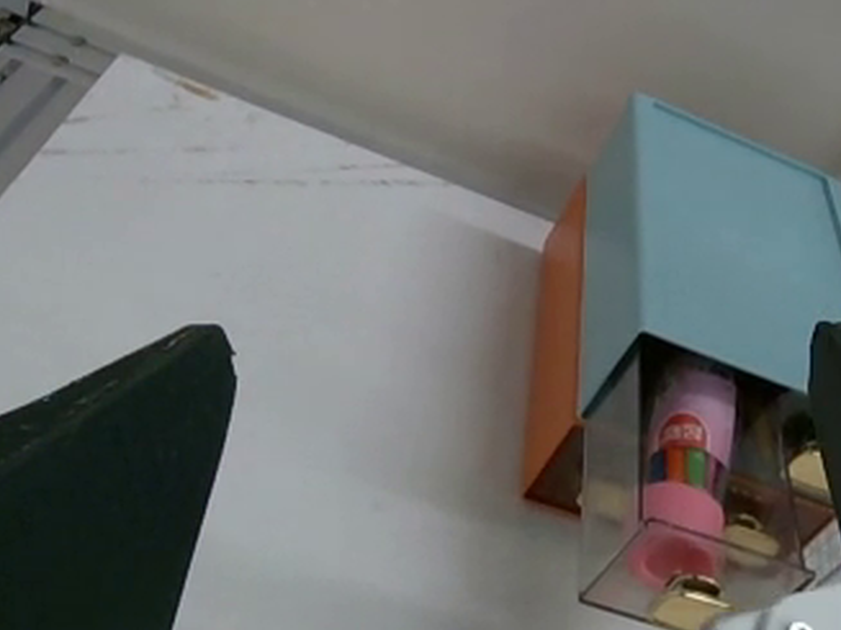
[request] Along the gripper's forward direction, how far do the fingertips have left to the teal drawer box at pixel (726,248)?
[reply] 26.7 cm.
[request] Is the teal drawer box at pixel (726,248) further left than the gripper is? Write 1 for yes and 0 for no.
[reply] 0
